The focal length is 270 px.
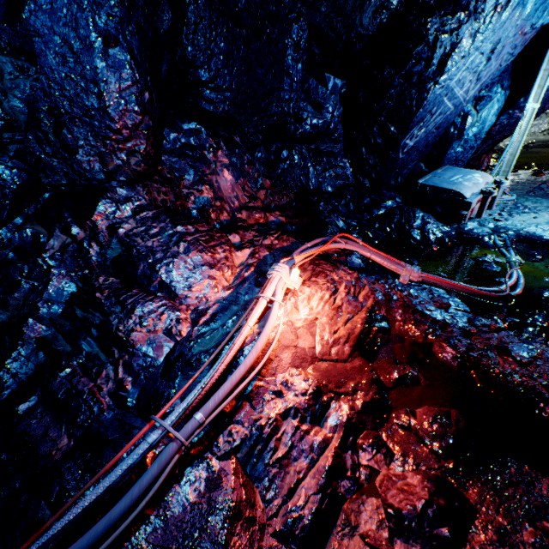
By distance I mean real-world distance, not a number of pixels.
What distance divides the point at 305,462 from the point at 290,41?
4.54m

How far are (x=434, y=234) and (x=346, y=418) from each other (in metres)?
4.23

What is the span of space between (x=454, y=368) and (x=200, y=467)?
2.39m

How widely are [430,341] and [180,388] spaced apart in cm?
256

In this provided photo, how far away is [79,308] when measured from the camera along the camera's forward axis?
256cm

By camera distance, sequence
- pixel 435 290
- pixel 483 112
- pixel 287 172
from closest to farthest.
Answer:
pixel 435 290
pixel 287 172
pixel 483 112

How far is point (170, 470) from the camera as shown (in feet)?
5.39

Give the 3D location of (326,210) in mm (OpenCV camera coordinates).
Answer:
(877, -1080, 4641)

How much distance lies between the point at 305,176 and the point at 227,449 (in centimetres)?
415

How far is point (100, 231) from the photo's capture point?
274 centimetres

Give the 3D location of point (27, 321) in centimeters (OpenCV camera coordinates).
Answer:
(-208, 39, 231)

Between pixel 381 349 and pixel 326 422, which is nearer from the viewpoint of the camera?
pixel 326 422

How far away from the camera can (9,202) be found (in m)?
2.44

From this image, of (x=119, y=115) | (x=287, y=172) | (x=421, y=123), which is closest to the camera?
(x=119, y=115)

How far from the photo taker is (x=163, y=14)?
256 centimetres

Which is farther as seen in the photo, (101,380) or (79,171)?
(79,171)

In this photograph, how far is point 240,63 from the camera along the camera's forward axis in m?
3.41

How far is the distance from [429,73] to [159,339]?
217 inches

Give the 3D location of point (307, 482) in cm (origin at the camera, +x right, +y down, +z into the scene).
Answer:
(22, 138, 182)

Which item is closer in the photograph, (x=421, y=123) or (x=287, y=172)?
(x=287, y=172)

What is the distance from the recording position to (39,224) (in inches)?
102

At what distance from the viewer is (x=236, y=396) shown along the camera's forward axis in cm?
217

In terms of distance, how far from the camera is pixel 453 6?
3.59 meters
